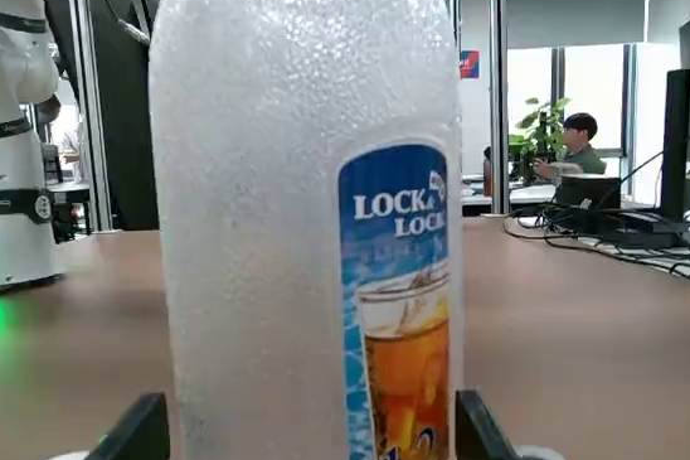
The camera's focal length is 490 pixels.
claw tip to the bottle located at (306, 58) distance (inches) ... 4.1
